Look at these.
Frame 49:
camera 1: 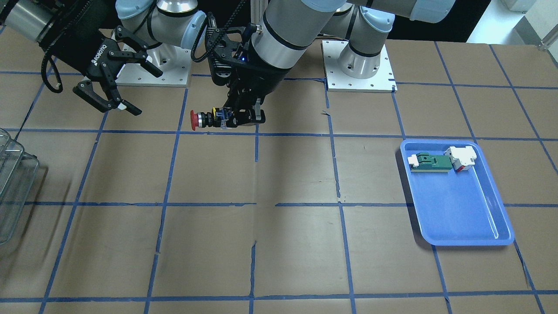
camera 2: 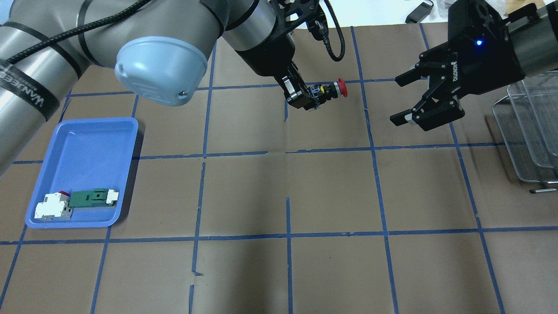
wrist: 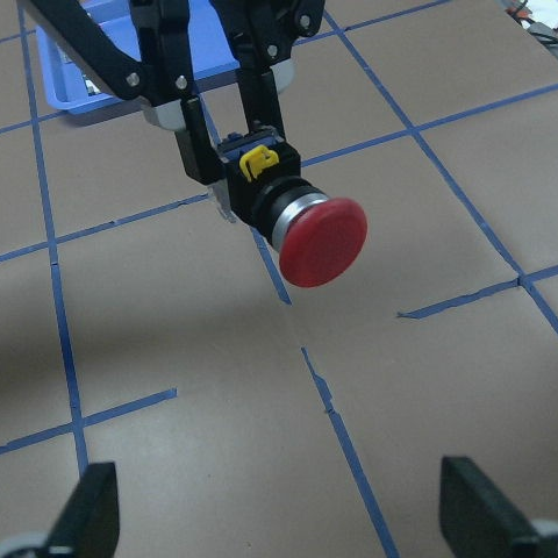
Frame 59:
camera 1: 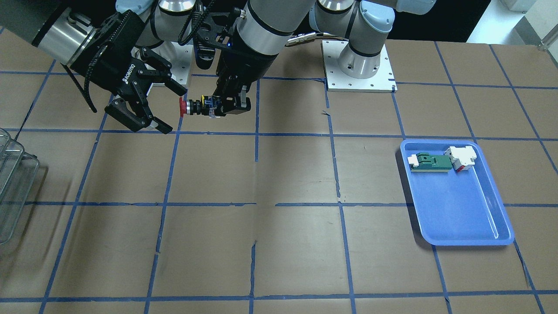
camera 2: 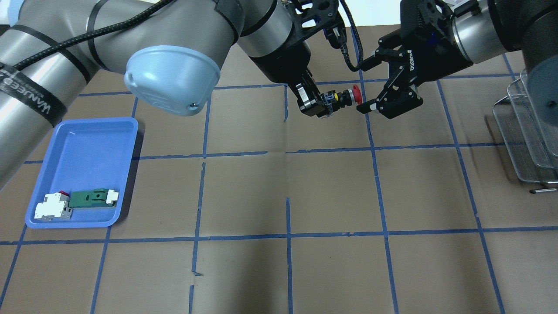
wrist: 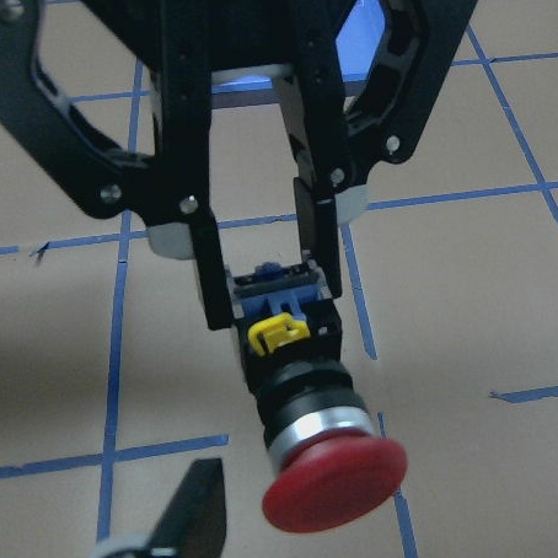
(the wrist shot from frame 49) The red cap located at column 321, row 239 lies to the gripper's right.
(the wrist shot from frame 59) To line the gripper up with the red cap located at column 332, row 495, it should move 0.7 inches left and 0.4 inches down.
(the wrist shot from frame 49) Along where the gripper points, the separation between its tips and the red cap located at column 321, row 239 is 3.1 inches.
